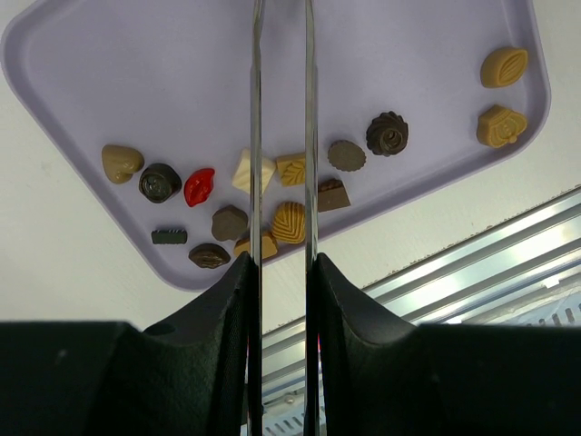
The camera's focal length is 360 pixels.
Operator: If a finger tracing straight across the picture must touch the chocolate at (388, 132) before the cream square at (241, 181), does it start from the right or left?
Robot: right
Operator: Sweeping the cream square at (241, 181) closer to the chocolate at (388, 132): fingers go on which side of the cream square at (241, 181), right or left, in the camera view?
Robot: left
